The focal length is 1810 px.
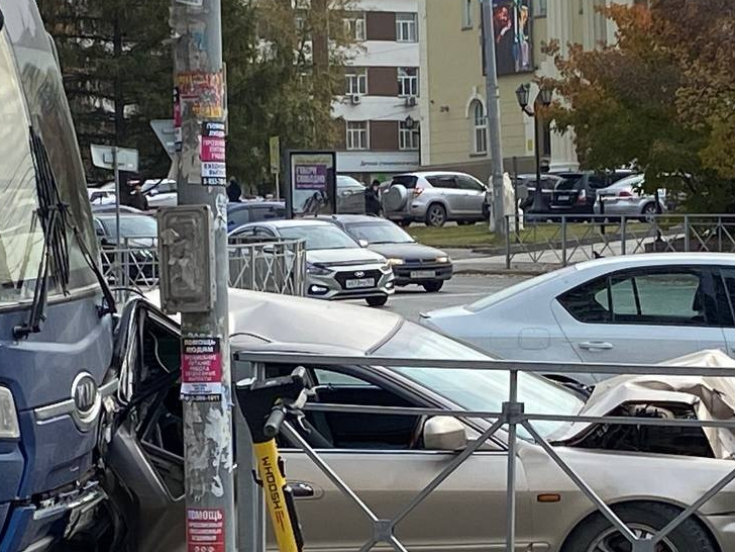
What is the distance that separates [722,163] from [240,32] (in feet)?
77.2

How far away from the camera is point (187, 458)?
6.46 metres

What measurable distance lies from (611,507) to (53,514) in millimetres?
2409

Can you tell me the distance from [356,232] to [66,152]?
2619 cm

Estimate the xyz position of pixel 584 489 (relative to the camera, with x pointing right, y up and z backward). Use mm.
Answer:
(827, -815, -6871)

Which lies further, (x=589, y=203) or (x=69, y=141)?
(x=589, y=203)

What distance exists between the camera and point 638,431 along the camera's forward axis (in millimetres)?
8099

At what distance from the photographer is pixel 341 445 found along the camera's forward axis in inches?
322

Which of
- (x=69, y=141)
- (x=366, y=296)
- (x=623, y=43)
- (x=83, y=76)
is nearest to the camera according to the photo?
(x=69, y=141)

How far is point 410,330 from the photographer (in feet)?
31.1

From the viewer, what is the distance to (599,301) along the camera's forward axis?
13320mm

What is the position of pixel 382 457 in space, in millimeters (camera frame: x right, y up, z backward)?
(65, -805, -8019)

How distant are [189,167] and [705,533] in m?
2.96

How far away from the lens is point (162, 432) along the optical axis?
8571mm

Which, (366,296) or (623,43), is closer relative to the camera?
(366,296)

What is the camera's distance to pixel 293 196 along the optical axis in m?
42.9

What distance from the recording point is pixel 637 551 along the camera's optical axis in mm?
6673

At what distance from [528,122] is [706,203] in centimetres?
4117

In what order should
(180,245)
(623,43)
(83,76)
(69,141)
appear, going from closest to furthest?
1. (180,245)
2. (69,141)
3. (623,43)
4. (83,76)

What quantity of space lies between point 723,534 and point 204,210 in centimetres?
297

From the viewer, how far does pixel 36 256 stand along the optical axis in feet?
25.5

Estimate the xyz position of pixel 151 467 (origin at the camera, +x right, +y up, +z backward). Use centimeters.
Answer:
(-98, -87, -824)
